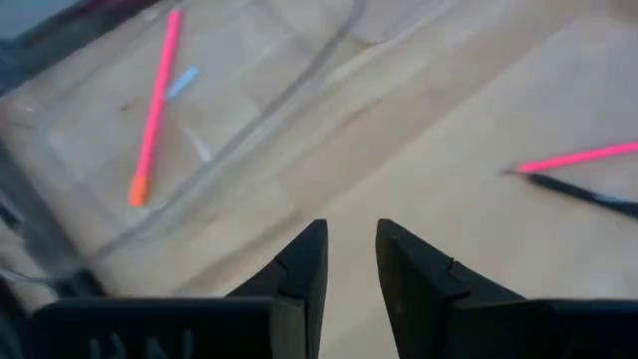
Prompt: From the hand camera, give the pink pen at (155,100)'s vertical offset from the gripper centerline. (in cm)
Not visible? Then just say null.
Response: up 2.7 cm

